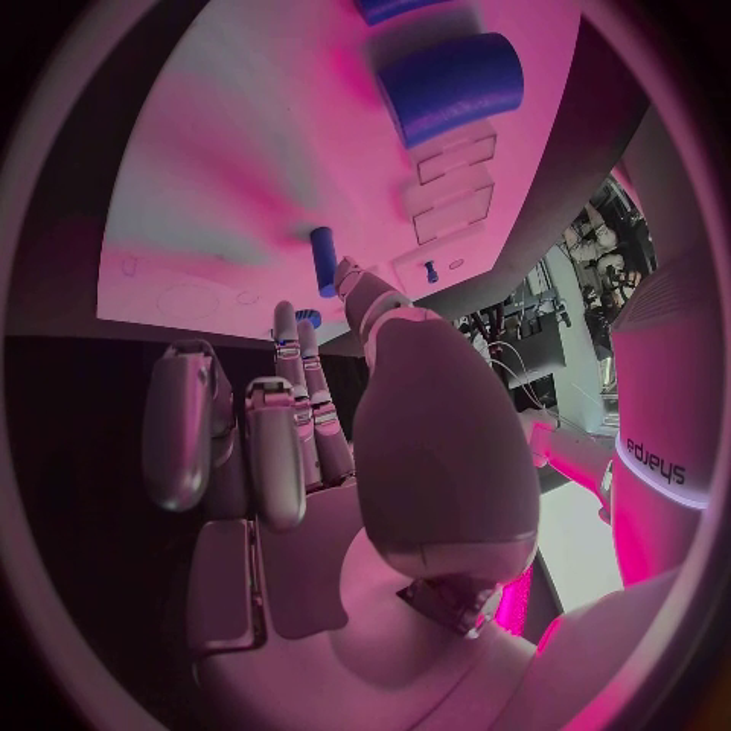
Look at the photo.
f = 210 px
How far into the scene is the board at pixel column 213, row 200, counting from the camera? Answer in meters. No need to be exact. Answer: 0.09 m
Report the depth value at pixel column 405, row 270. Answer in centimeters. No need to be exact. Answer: 24 cm
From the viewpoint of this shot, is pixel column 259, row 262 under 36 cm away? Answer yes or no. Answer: yes
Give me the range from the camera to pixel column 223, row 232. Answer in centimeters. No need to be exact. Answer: 11 cm
